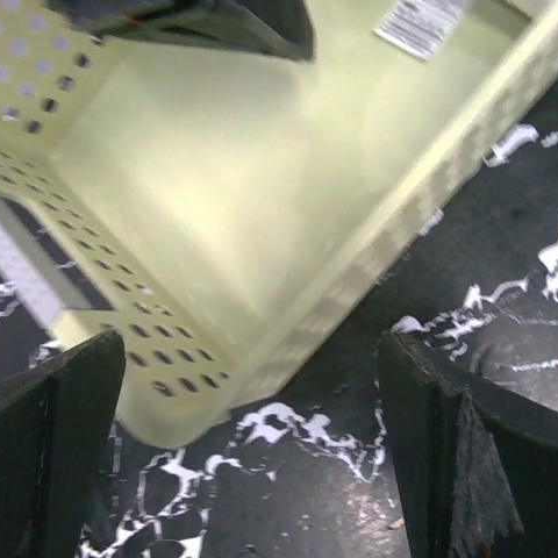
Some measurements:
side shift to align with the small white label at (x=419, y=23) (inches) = 3.0 right
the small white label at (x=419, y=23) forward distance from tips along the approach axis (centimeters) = 15.3
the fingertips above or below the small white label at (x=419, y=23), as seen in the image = below
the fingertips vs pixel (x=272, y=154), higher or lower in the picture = lower
